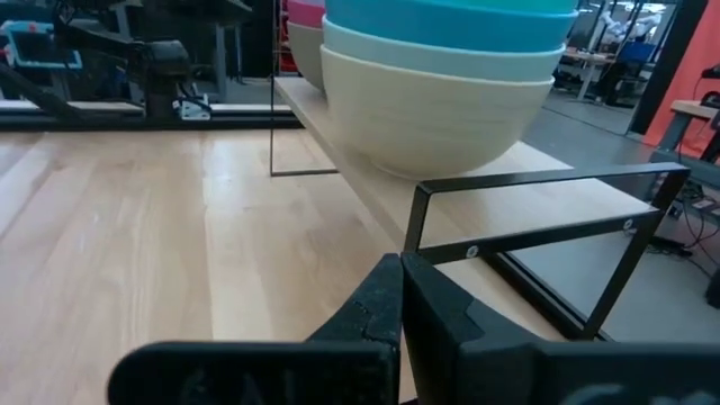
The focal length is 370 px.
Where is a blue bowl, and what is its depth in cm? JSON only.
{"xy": [423, 21], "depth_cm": 16.9}
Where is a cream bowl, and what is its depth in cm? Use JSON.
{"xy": [306, 35], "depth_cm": 36.5}
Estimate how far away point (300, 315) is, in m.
0.326
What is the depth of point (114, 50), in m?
0.646
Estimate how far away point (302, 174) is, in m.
0.579
